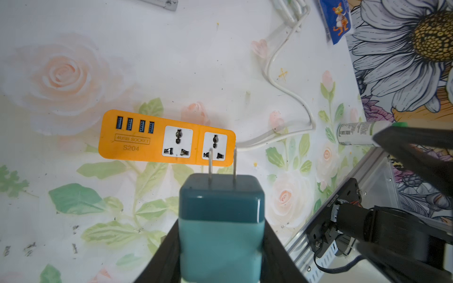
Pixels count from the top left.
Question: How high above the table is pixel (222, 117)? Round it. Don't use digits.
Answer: zero inches

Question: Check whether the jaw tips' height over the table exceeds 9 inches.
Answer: no

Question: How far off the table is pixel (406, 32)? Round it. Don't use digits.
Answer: three inches

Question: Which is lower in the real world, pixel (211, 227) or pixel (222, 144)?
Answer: pixel (222, 144)

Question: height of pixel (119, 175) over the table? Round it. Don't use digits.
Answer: zero inches

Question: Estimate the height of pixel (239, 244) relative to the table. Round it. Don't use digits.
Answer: six inches

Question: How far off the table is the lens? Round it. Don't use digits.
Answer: nine inches

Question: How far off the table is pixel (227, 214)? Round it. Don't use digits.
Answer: six inches

